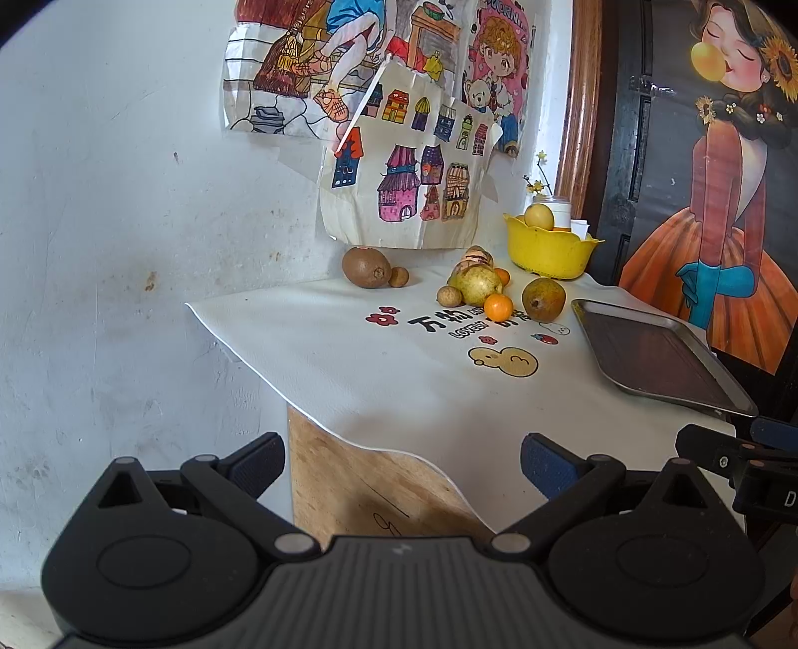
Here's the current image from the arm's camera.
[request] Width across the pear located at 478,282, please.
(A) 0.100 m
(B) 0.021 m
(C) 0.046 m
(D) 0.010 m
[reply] (C)
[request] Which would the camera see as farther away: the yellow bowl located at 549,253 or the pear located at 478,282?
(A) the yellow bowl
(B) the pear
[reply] (A)
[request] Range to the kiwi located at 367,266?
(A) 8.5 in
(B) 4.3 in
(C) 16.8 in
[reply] (C)
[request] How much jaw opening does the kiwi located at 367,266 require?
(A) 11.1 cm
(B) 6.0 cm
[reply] (B)
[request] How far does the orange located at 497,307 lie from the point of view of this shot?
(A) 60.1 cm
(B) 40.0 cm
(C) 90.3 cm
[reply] (B)
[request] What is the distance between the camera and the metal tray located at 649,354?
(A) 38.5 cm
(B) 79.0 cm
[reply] (A)
